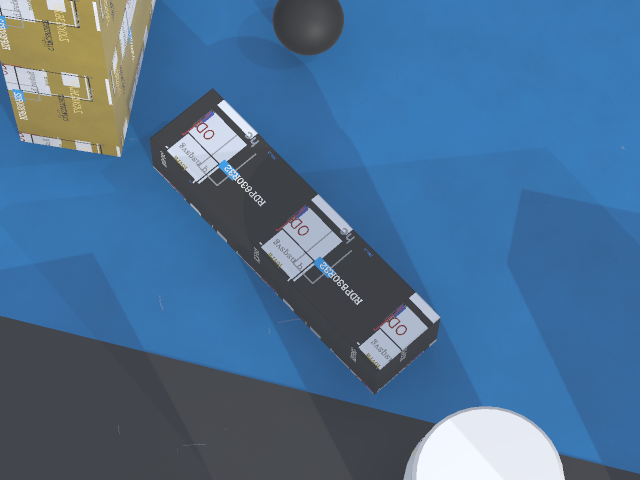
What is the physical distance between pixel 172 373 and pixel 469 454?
0.661 ft

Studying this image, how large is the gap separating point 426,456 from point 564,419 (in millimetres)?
152

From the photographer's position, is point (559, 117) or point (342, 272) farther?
point (559, 117)

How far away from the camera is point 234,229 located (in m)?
1.140

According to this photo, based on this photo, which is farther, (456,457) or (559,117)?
(559,117)

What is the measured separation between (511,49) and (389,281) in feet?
0.577

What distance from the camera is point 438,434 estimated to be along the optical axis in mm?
1009

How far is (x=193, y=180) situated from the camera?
45.05 inches

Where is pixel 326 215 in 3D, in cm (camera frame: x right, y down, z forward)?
(0.3, -1.3, 113.8)

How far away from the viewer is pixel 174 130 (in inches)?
45.49

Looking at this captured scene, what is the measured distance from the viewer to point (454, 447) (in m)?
1.007

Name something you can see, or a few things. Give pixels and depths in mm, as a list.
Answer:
- ball (308, 25): 1183 mm

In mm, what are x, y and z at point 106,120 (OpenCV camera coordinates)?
(-113, -63, 1149)

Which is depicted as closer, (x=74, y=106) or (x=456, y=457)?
(x=456, y=457)

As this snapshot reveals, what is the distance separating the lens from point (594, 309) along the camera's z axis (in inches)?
45.65

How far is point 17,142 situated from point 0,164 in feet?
0.052

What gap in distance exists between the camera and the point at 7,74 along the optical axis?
3.665 ft

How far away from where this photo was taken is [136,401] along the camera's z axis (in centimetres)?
113.4
